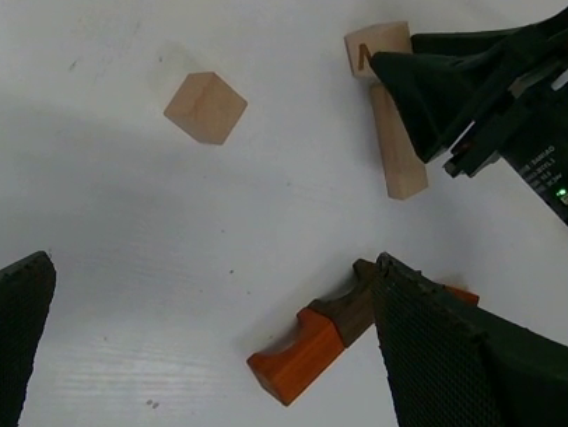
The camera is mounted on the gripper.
I need the actual distance from the surface at (34, 98) to the surface at (84, 93), not the on-screen one.
[A] 15 mm [B] 27 mm [C] 47 mm
B
From the camera, how far is the surface at (49, 9)?
[A] 542 mm [B] 133 mm [C] 268 mm
C
Depth estimate for the surface at (344, 60), please.
[A] 276 mm [B] 390 mm [C] 550 mm
B
What is the depth value of the surface at (523, 420)?
[A] 277 mm [B] 142 mm [C] 73 mm [D] 538 mm
C
The surface at (84, 93) or the surface at (350, 335): which one is nearer the camera?
[A] the surface at (84, 93) [B] the surface at (350, 335)
A
Give me the depth of the surface at (34, 98).
[A] 538 mm [B] 271 mm
B
Guess how far the surface at (419, 195) is from the lens.
[A] 459 mm [B] 783 mm [C] 1333 mm [D] 2271 mm
A
How far is the surface at (49, 9) to the surface at (523, 420)?
[A] 560 mm [B] 139 mm [C] 69 mm [D] 279 mm
D
